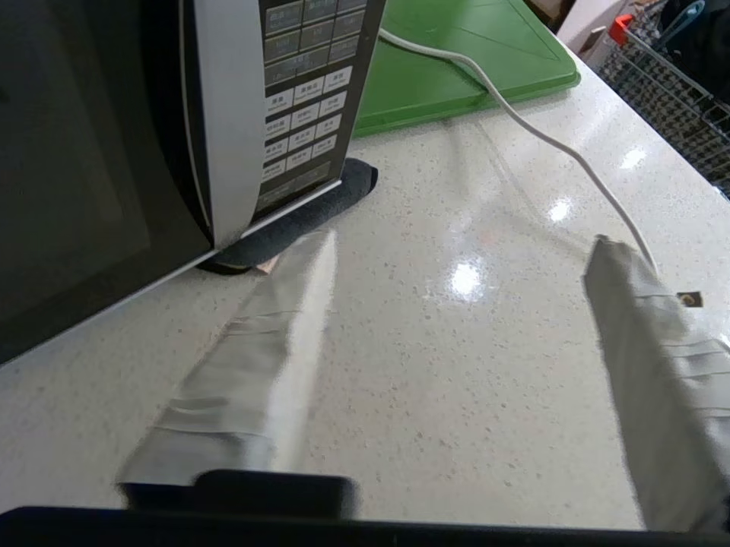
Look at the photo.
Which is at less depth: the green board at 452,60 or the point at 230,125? the point at 230,125
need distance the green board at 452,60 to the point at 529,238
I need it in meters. 0.236 m
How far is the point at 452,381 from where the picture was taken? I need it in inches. 15.5 in
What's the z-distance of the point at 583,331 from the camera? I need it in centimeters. 45.0 cm
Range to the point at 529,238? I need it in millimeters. 488 mm
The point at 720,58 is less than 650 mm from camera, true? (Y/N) N
